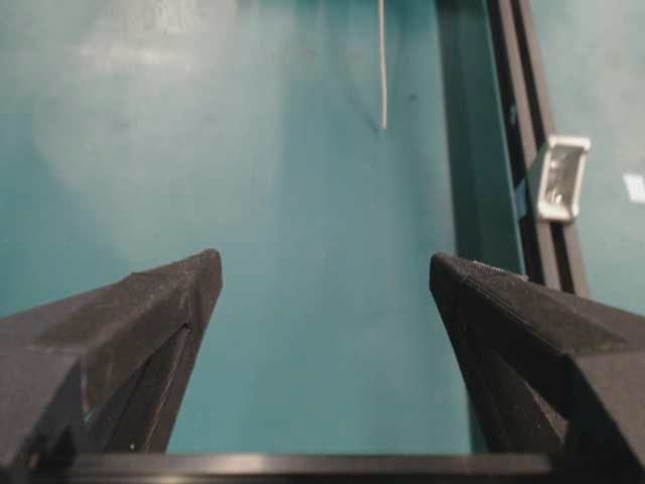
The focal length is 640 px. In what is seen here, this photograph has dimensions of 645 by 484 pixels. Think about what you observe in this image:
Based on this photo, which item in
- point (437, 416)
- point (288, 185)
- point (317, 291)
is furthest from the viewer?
point (288, 185)

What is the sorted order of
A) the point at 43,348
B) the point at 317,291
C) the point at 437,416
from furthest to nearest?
the point at 317,291, the point at 437,416, the point at 43,348

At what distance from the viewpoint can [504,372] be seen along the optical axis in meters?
0.132

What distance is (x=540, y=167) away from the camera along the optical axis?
29.0 cm

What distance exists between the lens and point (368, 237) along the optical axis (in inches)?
12.67

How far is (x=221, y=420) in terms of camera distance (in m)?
0.268

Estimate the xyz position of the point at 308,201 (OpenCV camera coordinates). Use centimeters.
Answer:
(-0.1, -1.9, 33.1)

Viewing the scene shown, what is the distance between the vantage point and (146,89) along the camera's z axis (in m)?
0.364

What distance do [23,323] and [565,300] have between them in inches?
3.79

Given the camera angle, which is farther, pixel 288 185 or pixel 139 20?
pixel 139 20

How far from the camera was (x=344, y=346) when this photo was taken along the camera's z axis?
0.951 feet

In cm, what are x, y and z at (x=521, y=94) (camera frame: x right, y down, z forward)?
(11.0, -7.5, 33.3)

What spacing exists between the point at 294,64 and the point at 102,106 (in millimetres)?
114

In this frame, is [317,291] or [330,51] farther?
[330,51]

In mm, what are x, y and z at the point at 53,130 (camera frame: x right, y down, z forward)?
(-138, -57, 342)

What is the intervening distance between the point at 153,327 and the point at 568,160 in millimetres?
230

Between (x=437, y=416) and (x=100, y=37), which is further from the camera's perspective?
(x=100, y=37)

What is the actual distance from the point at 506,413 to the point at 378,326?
0.170m

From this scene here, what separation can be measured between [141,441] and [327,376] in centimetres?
16.6

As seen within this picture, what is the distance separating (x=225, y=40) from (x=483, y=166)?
172 millimetres

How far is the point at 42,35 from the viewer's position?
0.381m

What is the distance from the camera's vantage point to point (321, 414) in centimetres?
27.2

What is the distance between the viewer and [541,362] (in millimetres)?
98
